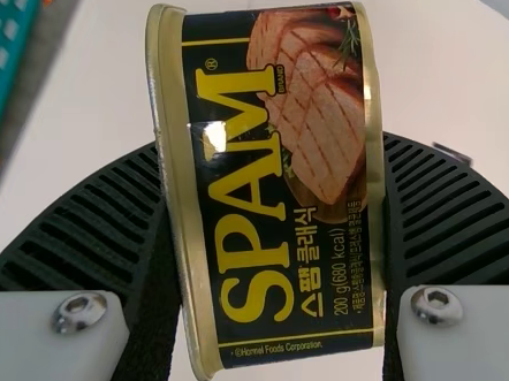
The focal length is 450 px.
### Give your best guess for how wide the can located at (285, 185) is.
To grasp the can located at (285, 185), the gripper must open about 4.7 centimeters.

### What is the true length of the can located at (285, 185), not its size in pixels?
In the real world, the longest dimension of the can located at (285, 185) is about 7.8 centimeters.

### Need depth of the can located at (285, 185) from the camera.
The can located at (285, 185) sits 9.5 centimeters from the camera.

